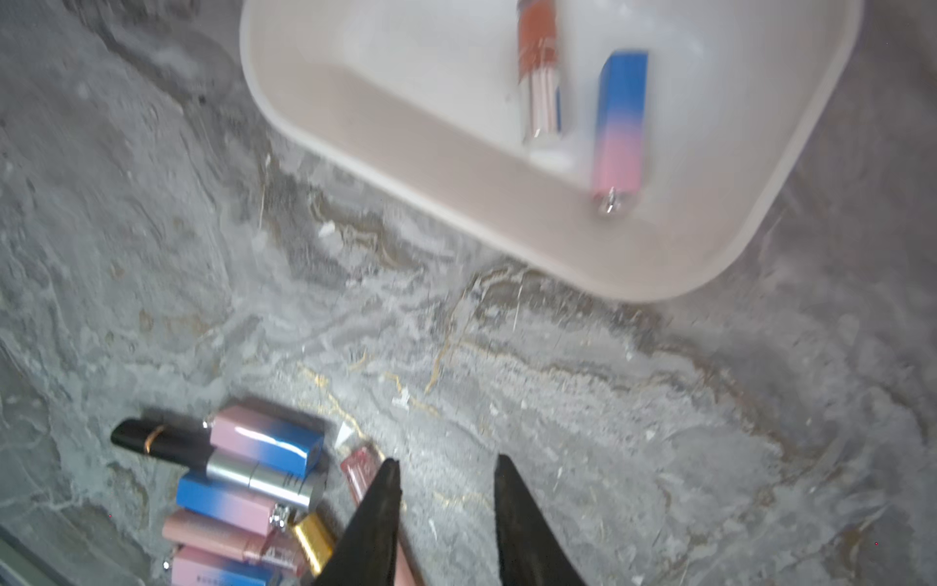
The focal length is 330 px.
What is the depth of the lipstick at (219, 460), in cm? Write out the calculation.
Real size ≈ 15.7 cm
Edges: (117, 426), (321, 494)
Size in the image = √((321 − 117)² + (494 − 426)²) = 215 px
Distance from the camera = focal length × real size ÷ size in the image = 330 × 15.7 ÷ 215 = 24.1 cm
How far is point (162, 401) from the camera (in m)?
0.249
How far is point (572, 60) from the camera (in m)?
0.202
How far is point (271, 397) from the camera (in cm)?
23.8
